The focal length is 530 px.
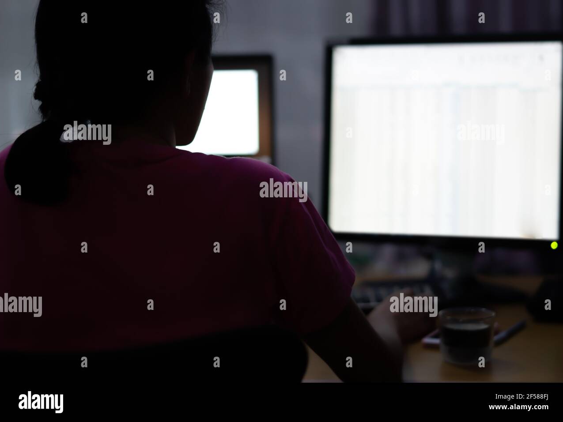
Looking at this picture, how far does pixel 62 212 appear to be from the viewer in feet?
1.70

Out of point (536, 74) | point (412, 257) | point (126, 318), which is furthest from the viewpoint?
point (412, 257)

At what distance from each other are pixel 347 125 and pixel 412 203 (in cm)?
21

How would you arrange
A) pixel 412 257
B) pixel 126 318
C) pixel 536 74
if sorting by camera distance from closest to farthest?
pixel 126 318 → pixel 536 74 → pixel 412 257

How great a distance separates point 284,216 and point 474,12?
1.41m

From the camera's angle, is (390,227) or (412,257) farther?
(412,257)

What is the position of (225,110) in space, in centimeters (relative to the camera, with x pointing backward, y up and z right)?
(-142, 27, -15)

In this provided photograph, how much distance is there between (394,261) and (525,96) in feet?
2.60

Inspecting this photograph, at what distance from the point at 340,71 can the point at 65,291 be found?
789 millimetres

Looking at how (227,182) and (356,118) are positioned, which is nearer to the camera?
(227,182)

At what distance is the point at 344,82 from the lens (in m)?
1.12

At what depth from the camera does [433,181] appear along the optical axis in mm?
1088

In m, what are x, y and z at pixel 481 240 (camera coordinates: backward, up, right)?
(-1.05, -0.06, 0.39)

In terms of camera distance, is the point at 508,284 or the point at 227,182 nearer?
the point at 227,182

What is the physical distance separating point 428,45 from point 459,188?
29 centimetres

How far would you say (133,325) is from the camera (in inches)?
20.2

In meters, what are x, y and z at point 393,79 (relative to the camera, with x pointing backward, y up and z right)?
(-1.09, 0.27, 0.23)

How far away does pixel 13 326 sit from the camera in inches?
21.1

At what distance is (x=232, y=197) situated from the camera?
1.77 feet

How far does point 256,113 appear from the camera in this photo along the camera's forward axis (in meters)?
1.44

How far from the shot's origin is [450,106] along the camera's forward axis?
1.07m

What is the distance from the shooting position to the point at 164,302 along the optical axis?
0.51 meters

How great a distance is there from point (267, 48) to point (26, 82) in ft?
2.69
